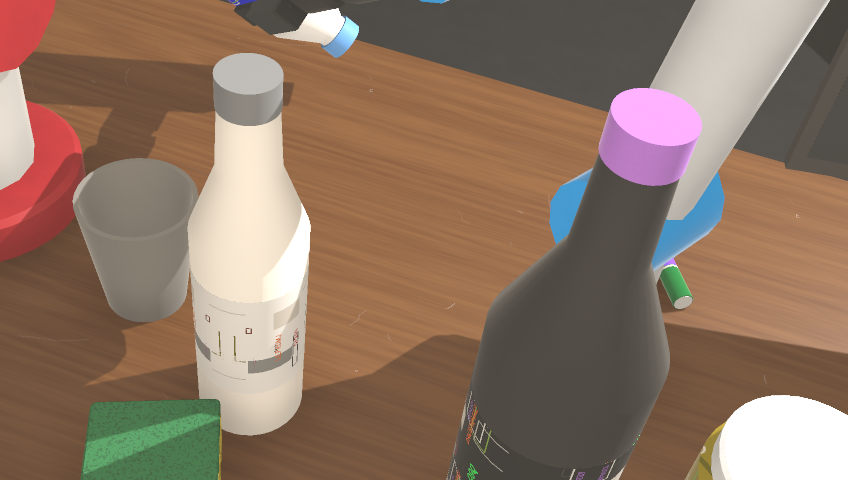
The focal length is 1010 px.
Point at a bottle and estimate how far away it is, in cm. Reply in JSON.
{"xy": [249, 256], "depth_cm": 47.6}
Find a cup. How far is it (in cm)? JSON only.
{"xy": [138, 210], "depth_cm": 62.6}
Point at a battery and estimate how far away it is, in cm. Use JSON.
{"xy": [675, 285], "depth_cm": 68.2}
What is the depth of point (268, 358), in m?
0.530
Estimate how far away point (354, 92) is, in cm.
81.2
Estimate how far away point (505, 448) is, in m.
0.414
